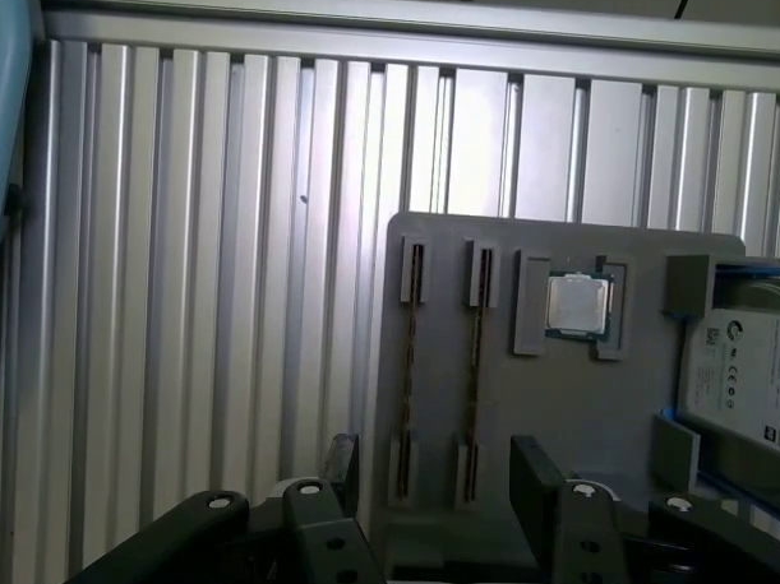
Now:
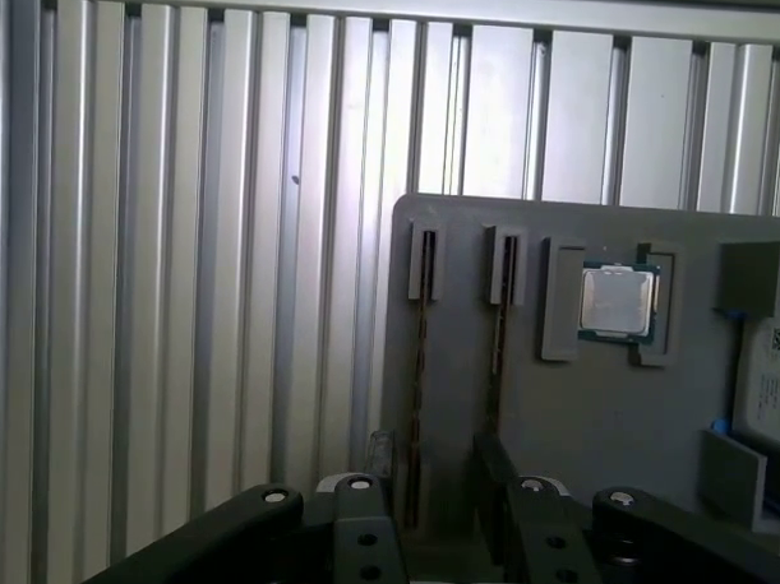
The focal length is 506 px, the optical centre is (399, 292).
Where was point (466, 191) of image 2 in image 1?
[450, 210]
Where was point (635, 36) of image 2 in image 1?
[593, 79]
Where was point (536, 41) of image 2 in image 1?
[511, 82]
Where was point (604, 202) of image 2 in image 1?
[568, 219]
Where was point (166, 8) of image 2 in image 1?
[194, 53]
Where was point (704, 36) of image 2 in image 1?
[651, 80]
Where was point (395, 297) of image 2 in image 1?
[389, 300]
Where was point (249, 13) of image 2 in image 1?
[265, 57]
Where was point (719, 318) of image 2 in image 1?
[666, 319]
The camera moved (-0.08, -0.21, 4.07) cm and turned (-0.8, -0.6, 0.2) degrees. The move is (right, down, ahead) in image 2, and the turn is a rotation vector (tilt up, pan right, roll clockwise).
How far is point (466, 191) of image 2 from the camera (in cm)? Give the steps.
In image 1: (450, 210)
Lens distortion: small
Corrected for the turn = (450, 210) rotated by (0.8, 0.6, -0.2) degrees = (455, 202)
Parallax in x = 455 - 466 = -11 px
Pixels from centre = 455 - 399 = 56 px
Depth = (focal length * move right - pixels from centre * move ahead) / parallax = (506 * (-0.08) - 56 * 4.07) / (-11) = (-40.48 - 227.92) / (-11) = -268.4 / (-11) = 24.4 cm
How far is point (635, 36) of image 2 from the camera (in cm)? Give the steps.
In image 1: (593, 79)
Lens distortion: small
Corrected for the turn = (593, 79) rotated by (0.8, 0.6, -0.2) degrees = (600, 69)
Parallax in x = 600 - 635 = -35 px
Pixels from centre = 600 - 399 = 201 px
Depth = (focal length * move right - pixels from centre * move ahead) / parallax = (506 * (-0.08) - 201 * 4.07) / (-35) = (-40.48 - 818.07) / (-35) = -858.55 / (-35) = 24.5 cm
